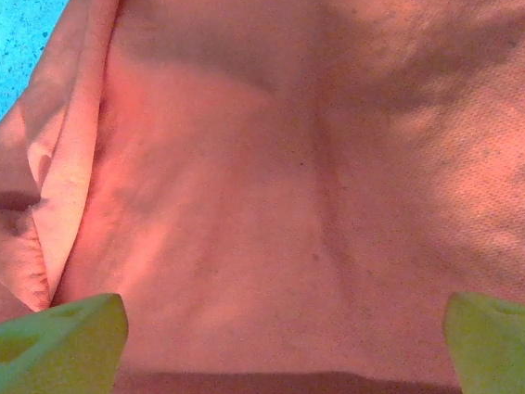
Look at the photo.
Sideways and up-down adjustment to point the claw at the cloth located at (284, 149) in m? right by 0.001, up by 0.007
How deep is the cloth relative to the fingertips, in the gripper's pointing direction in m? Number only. 0.093
